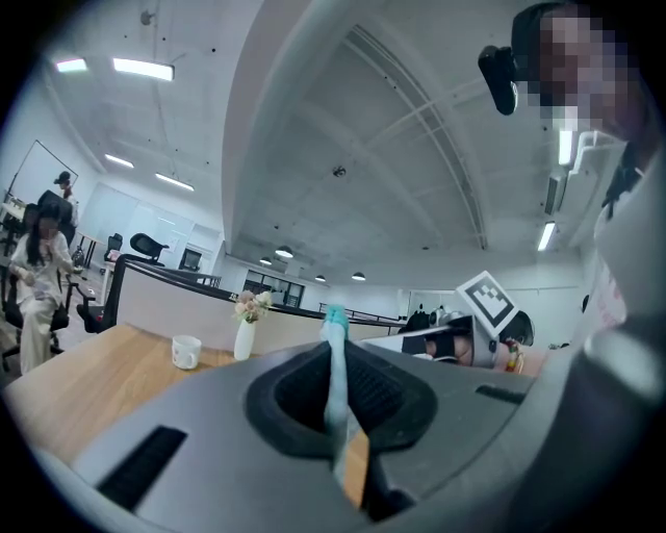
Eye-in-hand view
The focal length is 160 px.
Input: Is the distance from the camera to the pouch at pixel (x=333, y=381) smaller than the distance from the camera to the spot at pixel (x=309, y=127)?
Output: yes
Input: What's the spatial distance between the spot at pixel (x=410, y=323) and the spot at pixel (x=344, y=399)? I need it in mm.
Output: 1407 millimetres
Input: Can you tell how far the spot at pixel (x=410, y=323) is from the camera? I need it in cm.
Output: 124.2 centimetres
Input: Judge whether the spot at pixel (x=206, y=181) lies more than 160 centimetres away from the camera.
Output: yes
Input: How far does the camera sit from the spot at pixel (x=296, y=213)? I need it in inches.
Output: 169.4 inches
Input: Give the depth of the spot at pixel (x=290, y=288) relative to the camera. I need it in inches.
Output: 232.3 inches
